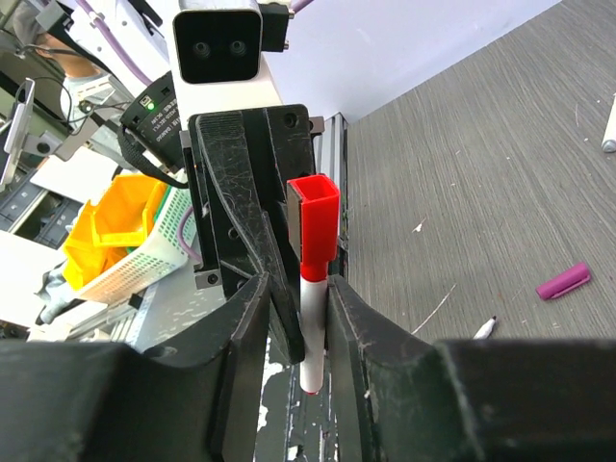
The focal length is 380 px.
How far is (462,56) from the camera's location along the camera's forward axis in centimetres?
62.8

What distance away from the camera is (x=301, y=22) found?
2.134ft

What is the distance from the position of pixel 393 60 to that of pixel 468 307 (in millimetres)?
499

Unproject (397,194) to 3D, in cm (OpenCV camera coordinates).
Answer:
(12.8, -5.5, 51.4)

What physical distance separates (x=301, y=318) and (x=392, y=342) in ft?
0.209

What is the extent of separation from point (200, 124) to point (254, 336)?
0.378 ft

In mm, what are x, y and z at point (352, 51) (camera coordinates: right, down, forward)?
(90, -330, 674)

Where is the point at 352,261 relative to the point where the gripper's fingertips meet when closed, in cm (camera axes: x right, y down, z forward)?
(6.7, 1.6, 34.2)

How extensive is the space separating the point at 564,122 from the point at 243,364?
47.0cm

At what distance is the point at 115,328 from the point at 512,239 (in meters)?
0.786

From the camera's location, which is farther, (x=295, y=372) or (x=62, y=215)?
(x=62, y=215)

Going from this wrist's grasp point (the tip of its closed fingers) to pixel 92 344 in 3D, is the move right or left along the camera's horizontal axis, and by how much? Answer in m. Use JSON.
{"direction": "left", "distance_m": 0.017}

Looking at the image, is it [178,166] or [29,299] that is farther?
[29,299]

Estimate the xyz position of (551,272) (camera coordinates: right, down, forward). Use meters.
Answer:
(0.216, 0.033, 0.326)

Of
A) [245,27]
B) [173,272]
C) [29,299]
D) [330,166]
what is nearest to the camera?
[245,27]

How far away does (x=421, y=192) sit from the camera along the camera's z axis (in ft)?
1.599

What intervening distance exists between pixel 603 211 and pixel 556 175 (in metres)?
0.064

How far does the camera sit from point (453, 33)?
0.630 meters

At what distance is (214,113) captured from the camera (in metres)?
0.181

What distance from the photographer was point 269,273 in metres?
0.156

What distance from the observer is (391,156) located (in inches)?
22.67

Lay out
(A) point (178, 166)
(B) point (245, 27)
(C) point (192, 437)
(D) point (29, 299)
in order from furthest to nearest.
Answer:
(D) point (29, 299) → (A) point (178, 166) → (B) point (245, 27) → (C) point (192, 437)

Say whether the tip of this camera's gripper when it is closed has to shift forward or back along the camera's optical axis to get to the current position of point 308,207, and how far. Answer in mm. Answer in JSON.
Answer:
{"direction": "back", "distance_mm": 49}

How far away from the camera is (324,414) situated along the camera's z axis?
0.380 m

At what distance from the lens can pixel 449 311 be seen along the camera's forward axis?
36.4 centimetres

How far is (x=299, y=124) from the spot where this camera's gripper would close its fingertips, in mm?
85
